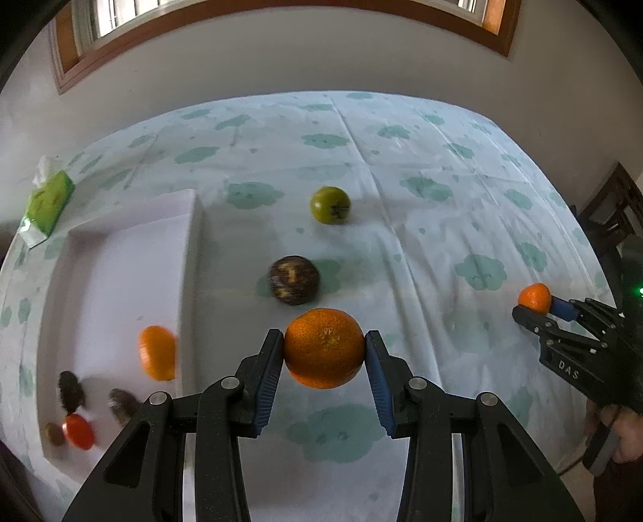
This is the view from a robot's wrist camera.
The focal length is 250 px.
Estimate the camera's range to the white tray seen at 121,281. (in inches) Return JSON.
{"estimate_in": 7.4}
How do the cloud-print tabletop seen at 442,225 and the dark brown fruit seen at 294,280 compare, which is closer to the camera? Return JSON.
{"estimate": "dark brown fruit"}
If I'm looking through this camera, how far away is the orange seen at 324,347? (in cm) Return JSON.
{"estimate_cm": 10.6}
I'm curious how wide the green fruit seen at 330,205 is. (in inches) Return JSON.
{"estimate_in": 1.5}
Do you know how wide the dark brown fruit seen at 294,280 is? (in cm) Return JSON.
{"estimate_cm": 3.9}
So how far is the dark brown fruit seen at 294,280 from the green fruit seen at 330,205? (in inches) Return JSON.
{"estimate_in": 3.0}
